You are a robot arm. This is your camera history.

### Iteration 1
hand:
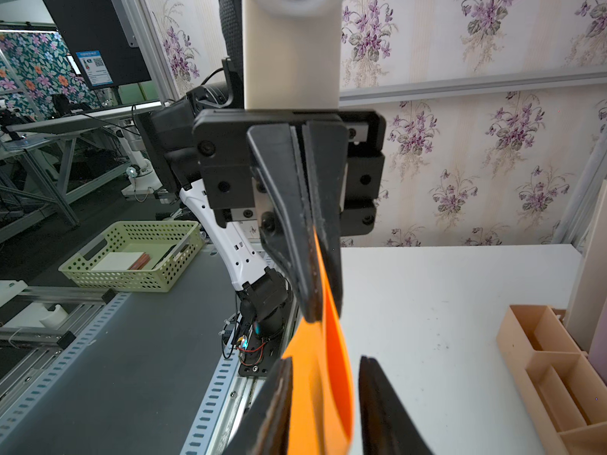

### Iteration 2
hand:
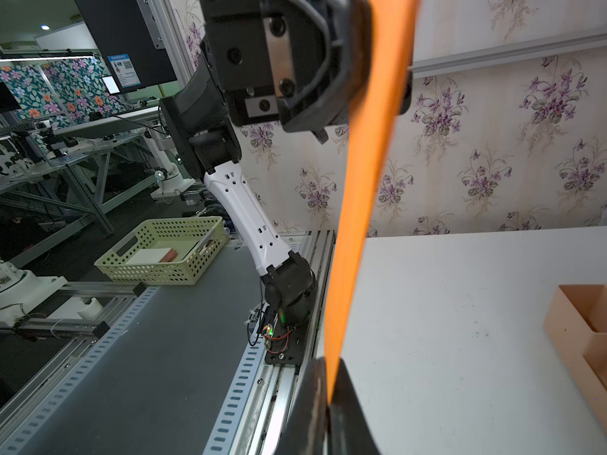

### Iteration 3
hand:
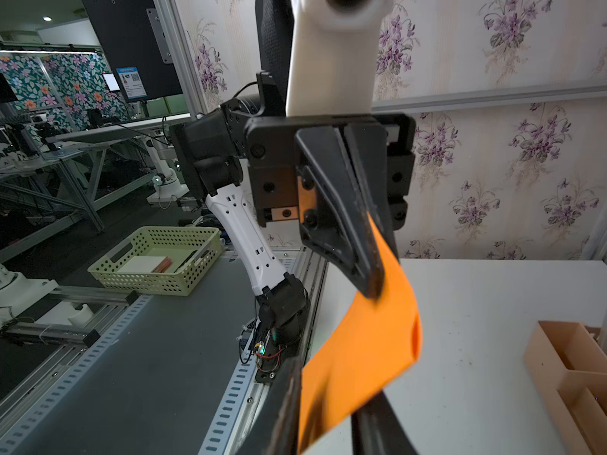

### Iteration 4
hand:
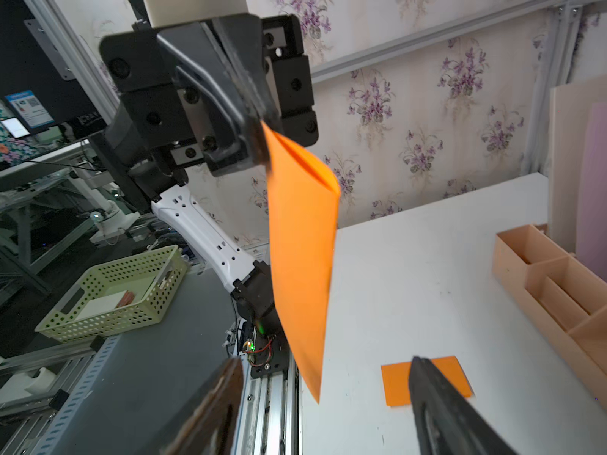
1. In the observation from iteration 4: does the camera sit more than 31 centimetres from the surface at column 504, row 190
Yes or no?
yes
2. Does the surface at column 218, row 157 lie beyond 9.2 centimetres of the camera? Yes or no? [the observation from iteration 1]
yes
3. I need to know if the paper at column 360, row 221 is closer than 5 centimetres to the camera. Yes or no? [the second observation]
no
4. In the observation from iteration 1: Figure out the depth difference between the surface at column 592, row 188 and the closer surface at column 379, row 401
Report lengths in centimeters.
It's 51.7 centimetres deeper.
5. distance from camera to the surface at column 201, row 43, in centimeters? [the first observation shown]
Looks like 58.9 centimetres.
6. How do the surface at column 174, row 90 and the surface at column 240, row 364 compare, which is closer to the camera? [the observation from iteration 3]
Going with the surface at column 240, row 364.
